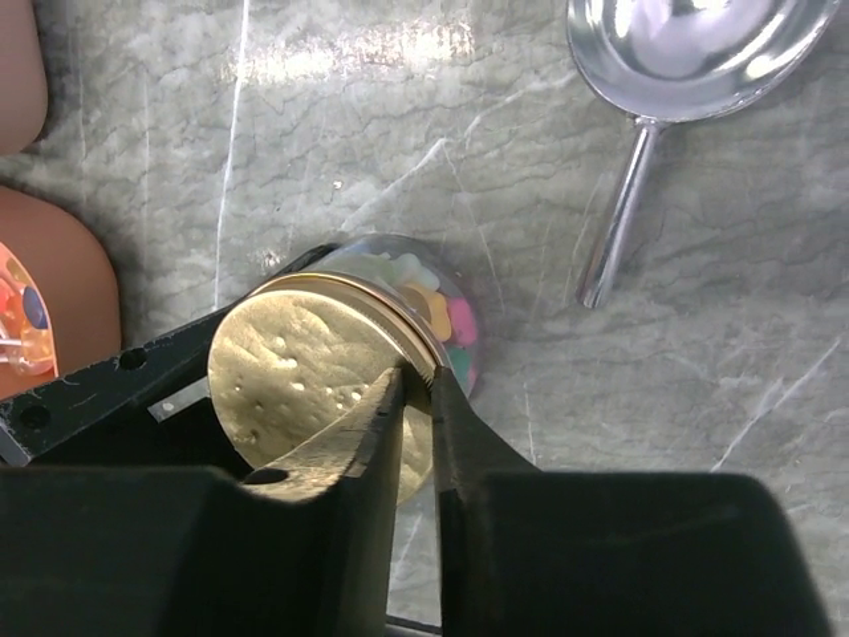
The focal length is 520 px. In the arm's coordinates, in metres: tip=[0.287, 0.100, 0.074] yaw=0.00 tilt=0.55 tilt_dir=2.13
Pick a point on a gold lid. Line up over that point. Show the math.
Gold lid: at (299, 351)
Going straight down, the gripper lands at: (448, 334)
Offset right in the picture ≈ -0.038 m
Offset up in the picture ≈ 0.004 m
Picture right, in the arm's axes = (cos(yaw), sin(yaw)) = (cos(0.00), sin(0.00)) = (1.000, 0.000)
Picture up, in the arm's axes = (-sin(yaw), cos(yaw)) = (0.000, 1.000)
Move = offset right × picture right + offset up × picture up = -0.038 × (1.000, 0.000) + 0.004 × (0.000, 1.000) = (-0.038, 0.004) m
Target = tip + move = (0.287, 0.100) + (-0.038, 0.004) = (0.249, 0.104) m
Distance to move = √((-0.038)² + 0.004²) = 0.038 m
Lined up to begin with (within 0.02 m)? 0.038 ≥ 0.02, so no
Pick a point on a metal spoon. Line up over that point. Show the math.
Metal spoon: at (667, 60)
Going straight down, the gripper lands at: (448, 334)
Offset right in the picture ≈ 0.057 m
Offset up in the picture ≈ 0.083 m
Picture right, in the arm's axes = (cos(yaw), sin(yaw)) = (cos(0.00), sin(0.00)) = (1.000, 0.000)
Picture up, in the arm's axes = (-sin(yaw), cos(yaw)) = (0.000, 1.000)
Move = offset right × picture right + offset up × picture up = 0.057 × (1.000, 0.000) + 0.083 × (0.000, 1.000) = (0.057, 0.083) m
Target = tip + move = (0.287, 0.100) + (0.057, 0.083) = (0.344, 0.183) m
Distance to move = √(0.057² + 0.083²) = 0.101 m
Lined up to begin with (within 0.02 m)? 0.101 ≥ 0.02, so no
